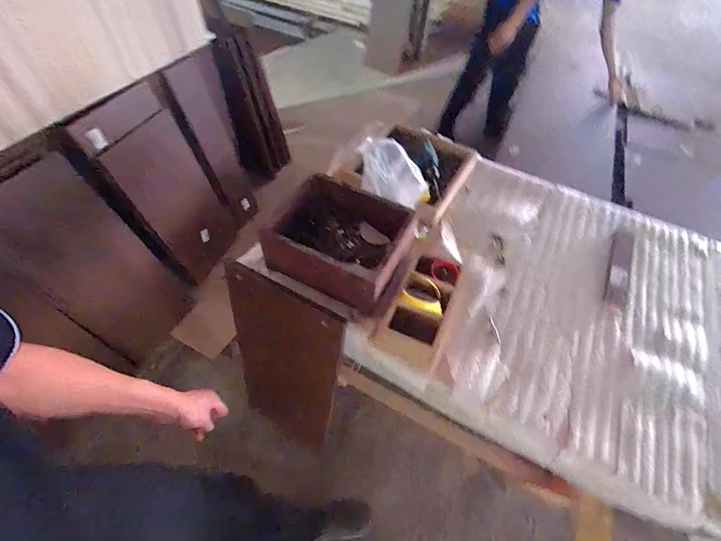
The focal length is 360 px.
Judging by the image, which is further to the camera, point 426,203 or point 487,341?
point 426,203

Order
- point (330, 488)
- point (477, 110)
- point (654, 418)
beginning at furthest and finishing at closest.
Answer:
point (477, 110) > point (330, 488) > point (654, 418)

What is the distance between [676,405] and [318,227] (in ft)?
3.13

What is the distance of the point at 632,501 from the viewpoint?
759 millimetres

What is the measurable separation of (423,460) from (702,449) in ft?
2.98

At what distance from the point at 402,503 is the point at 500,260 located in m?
1.03

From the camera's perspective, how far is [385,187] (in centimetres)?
100.7

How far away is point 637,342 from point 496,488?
0.81 metres

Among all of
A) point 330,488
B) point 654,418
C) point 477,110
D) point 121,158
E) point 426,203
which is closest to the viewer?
point 654,418

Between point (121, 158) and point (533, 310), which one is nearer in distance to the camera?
point (533, 310)

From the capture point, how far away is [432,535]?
1344 mm

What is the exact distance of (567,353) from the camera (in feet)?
2.91

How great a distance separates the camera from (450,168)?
1176 millimetres

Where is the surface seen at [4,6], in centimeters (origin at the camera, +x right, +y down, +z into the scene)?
(-86.7, -64.3, 87.7)

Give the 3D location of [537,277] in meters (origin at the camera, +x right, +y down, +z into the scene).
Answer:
(0.507, 0.019, 1.034)

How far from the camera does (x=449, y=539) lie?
134.2 centimetres

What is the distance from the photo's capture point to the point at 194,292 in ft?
5.54

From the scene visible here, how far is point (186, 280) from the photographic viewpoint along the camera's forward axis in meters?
1.69

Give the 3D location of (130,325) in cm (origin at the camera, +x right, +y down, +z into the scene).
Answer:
(-99.7, 23.8, 156.4)

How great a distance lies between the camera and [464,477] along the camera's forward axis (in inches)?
55.19

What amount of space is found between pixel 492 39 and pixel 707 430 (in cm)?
210.6

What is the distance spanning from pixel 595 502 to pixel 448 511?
714 millimetres

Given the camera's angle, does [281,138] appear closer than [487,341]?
No
